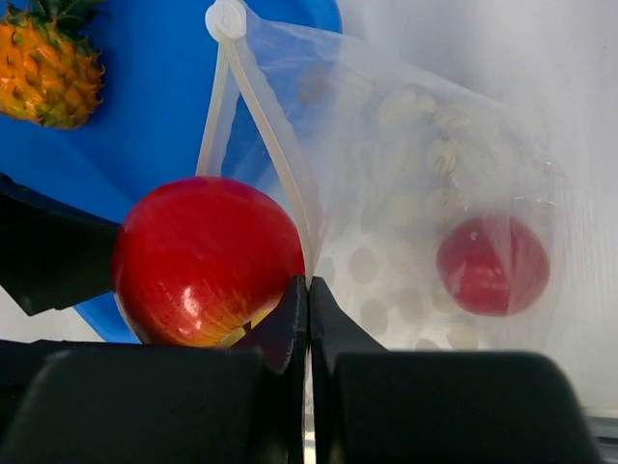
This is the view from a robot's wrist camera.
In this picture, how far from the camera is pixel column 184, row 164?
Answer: 403 mm
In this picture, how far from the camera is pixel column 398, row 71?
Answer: 325 mm
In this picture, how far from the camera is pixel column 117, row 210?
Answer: 417 mm
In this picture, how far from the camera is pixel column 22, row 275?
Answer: 166 mm
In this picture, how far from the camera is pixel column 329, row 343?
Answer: 82 mm
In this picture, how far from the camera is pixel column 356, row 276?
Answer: 350 mm
